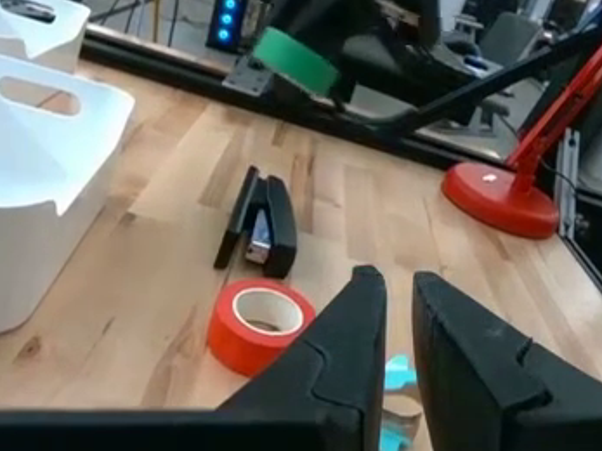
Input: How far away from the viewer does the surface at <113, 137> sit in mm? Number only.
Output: 379
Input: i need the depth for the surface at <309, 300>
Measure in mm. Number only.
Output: 394
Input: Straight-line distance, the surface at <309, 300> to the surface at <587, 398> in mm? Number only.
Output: 338
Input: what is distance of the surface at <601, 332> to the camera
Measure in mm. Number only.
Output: 469
